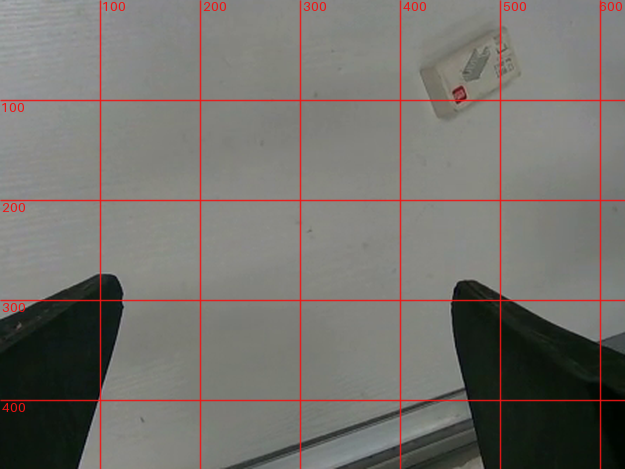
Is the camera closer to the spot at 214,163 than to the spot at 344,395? Yep.
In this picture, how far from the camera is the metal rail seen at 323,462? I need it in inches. 13.1 inches.
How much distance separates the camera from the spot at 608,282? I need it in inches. 15.3 inches.
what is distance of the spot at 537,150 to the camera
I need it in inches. 13.8 inches.
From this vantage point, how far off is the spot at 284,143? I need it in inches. 11.4 inches.
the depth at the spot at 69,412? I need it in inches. 4.6 inches.
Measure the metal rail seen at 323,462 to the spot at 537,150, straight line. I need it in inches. 9.3 inches.
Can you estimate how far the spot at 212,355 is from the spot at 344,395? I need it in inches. 3.3 inches.
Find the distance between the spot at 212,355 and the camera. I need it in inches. 11.4 inches.
